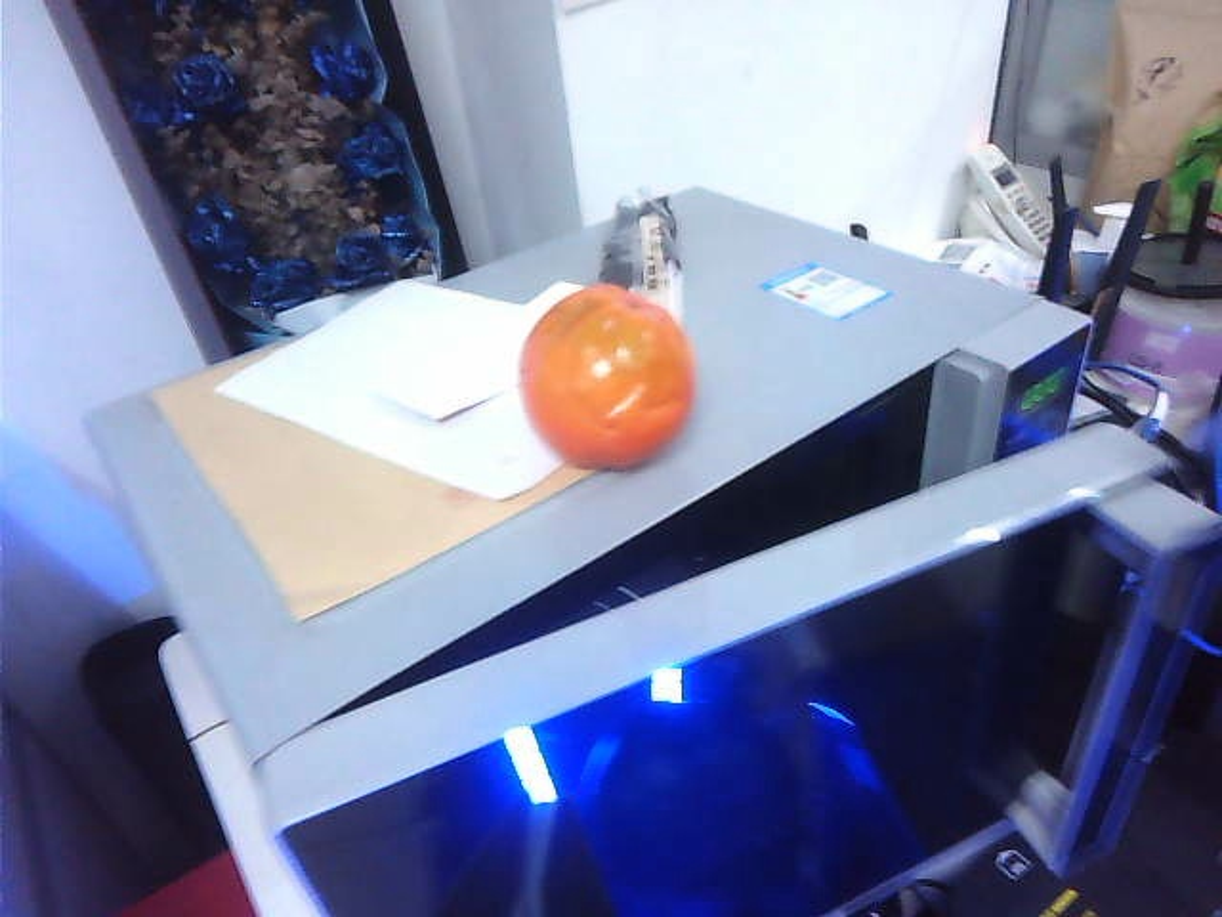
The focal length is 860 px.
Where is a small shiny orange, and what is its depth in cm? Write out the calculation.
Location: (608, 363)
Edge pixels: (546, 315), (668, 438)
Size in the image = sqrt((668 - 546)**2 + (438 - 315)**2) = 173 px
Physical size ~ 7.3 cm
Depth = focal length * physical size / size in the image = 860 * 7.3 / 173 = 36.3 cm
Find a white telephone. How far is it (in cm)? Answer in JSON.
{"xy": [1003, 211], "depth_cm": 104.1}
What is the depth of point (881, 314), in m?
0.480
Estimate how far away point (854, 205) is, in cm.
98.4
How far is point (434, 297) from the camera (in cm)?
54.1
